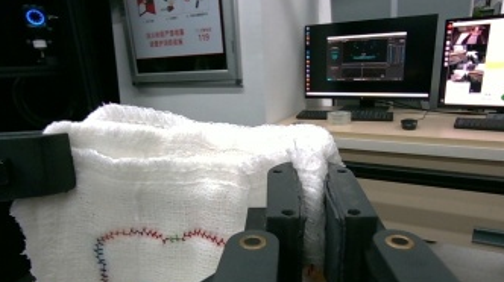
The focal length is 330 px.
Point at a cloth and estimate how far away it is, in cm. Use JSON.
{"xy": [137, 229], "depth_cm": 12.9}
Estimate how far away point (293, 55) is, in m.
1.577
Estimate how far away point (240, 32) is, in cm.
132.5
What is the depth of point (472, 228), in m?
1.197
